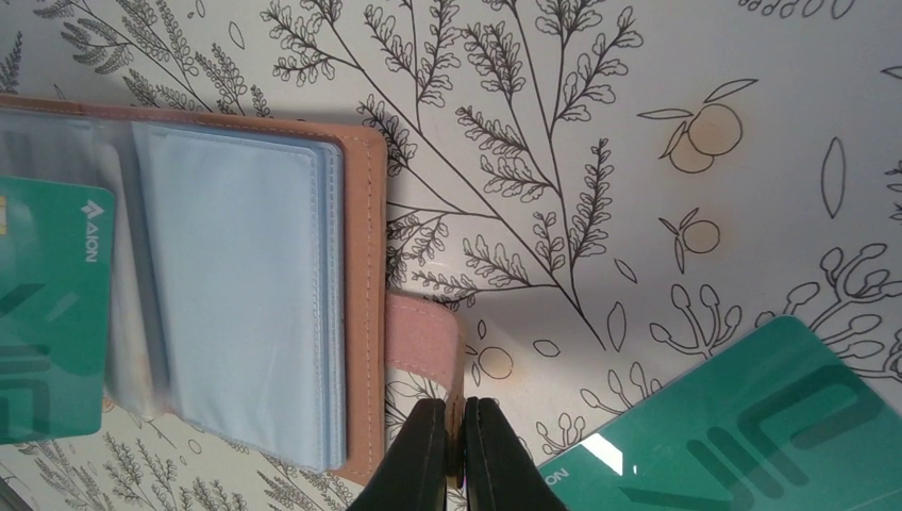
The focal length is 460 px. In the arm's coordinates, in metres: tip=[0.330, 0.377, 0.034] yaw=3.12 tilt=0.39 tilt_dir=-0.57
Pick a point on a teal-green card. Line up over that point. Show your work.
Teal-green card: pixel (54, 215)
Going straight down, the gripper lands at: (492, 372)
Offset right in the image ~ -0.109 m
Offset up in the image ~ 0.041 m
Image right, in the arm's axes = (cos(yaw), sin(yaw)) = (cos(3.12), sin(3.12)) = (-1.000, 0.022)
Image up, in the arm's axes = (-sin(yaw), cos(yaw)) = (-0.022, -1.000)
Move = offset right * image right + offset up * image up = -0.109 * (-1.000, 0.022) + 0.041 * (-0.022, -1.000) = (0.108, -0.043) m
Goal = tip + move = (0.330, 0.377) + (0.108, -0.043) = (0.438, 0.334) m
Length of the move = sqrt(0.108**2 + (-0.043)**2) = 0.116 m
Lined up to begin with (within 0.02 m)? 0.116 >= 0.02, so no
